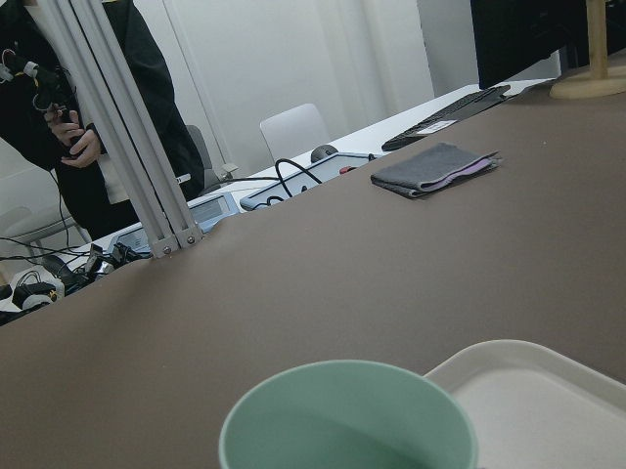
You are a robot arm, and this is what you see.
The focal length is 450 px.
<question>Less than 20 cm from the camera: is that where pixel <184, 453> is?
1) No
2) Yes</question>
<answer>1</answer>
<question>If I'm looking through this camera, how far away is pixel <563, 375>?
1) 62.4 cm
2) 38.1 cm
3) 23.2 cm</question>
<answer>3</answer>
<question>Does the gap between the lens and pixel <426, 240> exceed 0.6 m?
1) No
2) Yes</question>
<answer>1</answer>
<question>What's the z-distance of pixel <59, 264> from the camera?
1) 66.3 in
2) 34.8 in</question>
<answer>2</answer>
